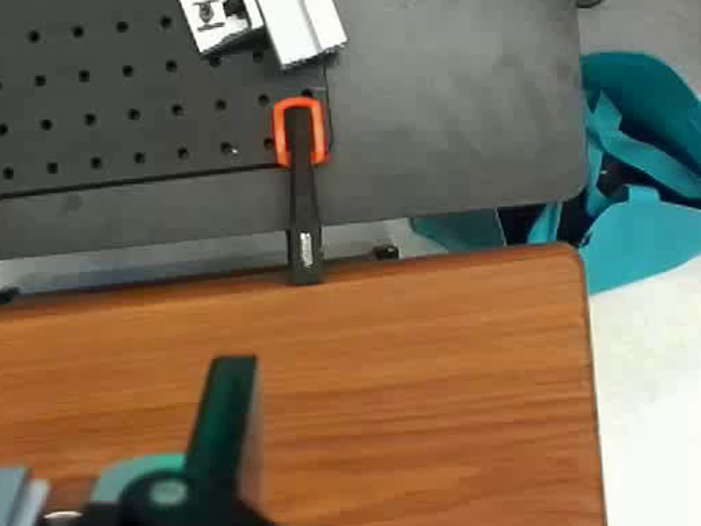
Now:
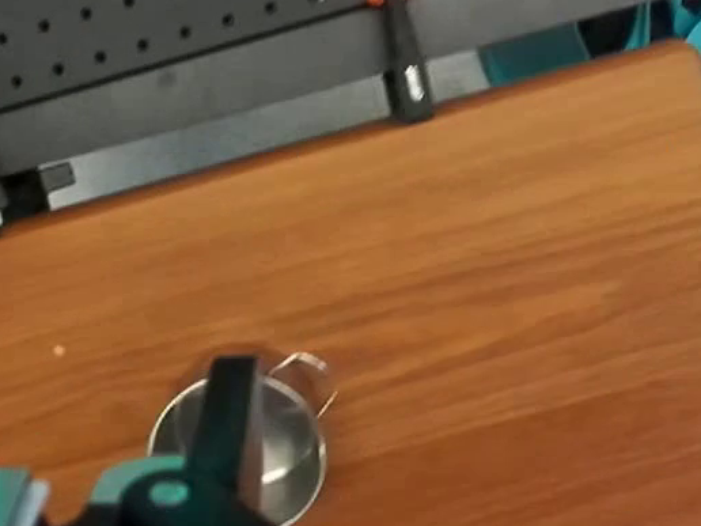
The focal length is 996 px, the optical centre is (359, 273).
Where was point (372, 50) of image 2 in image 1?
[276, 208]
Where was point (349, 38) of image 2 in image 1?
[255, 193]
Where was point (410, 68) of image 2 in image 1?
[304, 234]
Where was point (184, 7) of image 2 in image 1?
[99, 138]
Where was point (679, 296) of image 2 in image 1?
[536, 488]
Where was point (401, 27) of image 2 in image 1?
[304, 192]
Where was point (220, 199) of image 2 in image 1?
[103, 328]
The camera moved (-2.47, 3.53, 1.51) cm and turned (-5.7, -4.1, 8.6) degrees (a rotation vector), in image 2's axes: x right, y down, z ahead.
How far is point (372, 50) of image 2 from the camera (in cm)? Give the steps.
Match in image 1: (276, 208)
Lens distortion: small
Corrected for the turn = (276, 208) rotated by (5.7, 4.1, -8.6) degrees = (330, 116)
Disparity in y = 116 - 50 = 66 px
Pixels from centre = 116 - 273 = -157 px
Depth = (focal length × move down - pixels from centre × move ahead) / disparity = (996 × 3.53 - (-157) × 1.51) / 66 = (3515.88 - (-237.07)) / 66 = 3752.95 / 66 = 56.9 cm
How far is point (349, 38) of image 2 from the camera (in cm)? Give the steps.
Match in image 1: (255, 193)
Lens distortion: small
Corrected for the turn = (255, 193) rotated by (5.7, 4.1, -8.6) degrees = (307, 104)
Disparity in y = 104 - 38 = 66 px
Pixels from centre = 104 - 273 = -169 px
Depth = (focal length × move down - pixels from centre × move ahead) / disparity = (996 × 3.53 - (-169) × 1.51) / 66 = (3515.88 - (-255.19)) / 66 = 3771.07 / 66 = 57.1 cm
